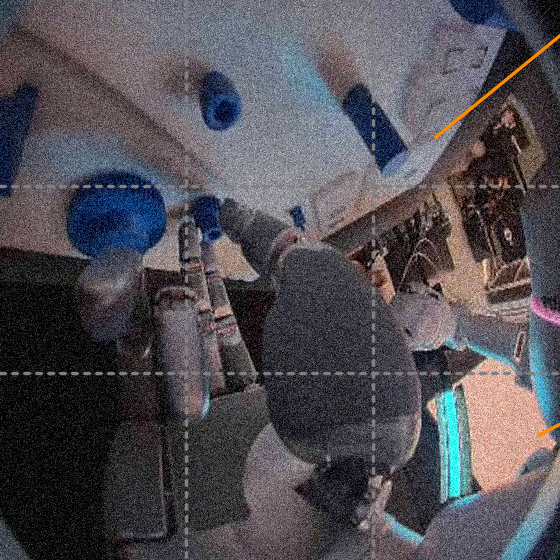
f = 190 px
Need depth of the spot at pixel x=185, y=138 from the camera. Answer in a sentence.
The spot at pixel x=185, y=138 sits about 0.065 m away.
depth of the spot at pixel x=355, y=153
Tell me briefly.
About 0.139 m.
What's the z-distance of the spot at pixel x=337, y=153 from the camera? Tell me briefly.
About 0.131 m from the camera.
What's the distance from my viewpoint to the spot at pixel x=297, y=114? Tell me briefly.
0.082 m from the camera.
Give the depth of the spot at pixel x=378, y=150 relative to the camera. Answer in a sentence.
The depth is 0.074 m.
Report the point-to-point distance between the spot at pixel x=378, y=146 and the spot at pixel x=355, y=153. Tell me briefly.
Approximately 0.076 m.
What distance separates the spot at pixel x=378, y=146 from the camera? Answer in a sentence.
It's roughly 0.074 m from the lens.
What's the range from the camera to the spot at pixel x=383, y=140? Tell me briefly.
Somewhere near 0.072 m.
